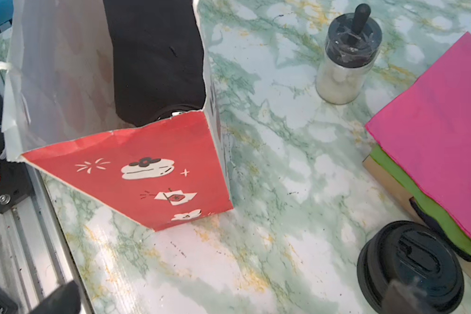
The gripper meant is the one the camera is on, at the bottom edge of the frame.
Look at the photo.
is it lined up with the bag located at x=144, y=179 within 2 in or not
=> No.
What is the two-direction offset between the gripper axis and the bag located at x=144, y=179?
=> 65 mm to the left, then 64 mm down.
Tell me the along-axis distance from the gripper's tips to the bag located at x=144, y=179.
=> 142 mm.
